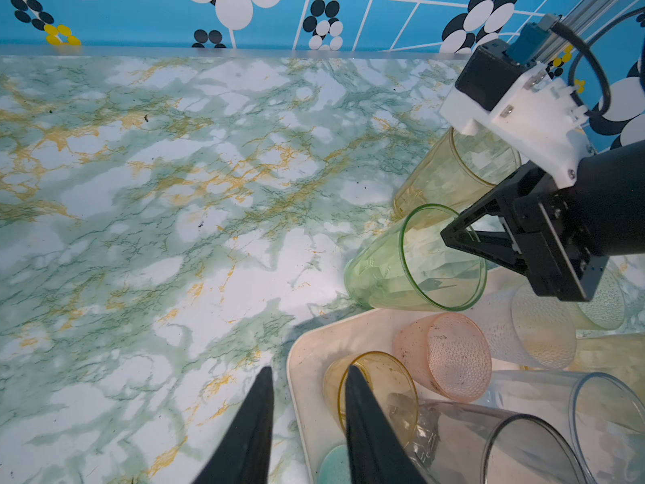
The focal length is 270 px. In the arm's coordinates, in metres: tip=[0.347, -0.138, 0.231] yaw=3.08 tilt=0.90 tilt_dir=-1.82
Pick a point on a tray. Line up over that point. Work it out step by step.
Tray: at (365, 331)
Spot straight below the gripper: (258, 361)
Gap right in the picture ≈ 0.122 m
Gap up in the picture ≈ 0.029 m
Picture right, in the arm's axes = (cos(yaw), sin(yaw)) = (cos(3.08), sin(3.08)) = (-0.998, 0.062)
Picture up, in the arm's axes = (-sin(yaw), cos(yaw)) = (-0.062, -0.998)
Move = gap right * picture right + gap up * picture up = 0.122 * (-0.998, 0.062) + 0.029 * (-0.062, -0.998) = (-0.124, -0.021) m
Target = tip + move = (0.347, -0.138) + (-0.124, -0.021) = (0.223, -0.159) m
Distance to move = sqrt((-0.124)^2 + (-0.021)^2) = 0.126 m
Lined up to begin with (within 0.02 m)? 0.126 >= 0.02, so no
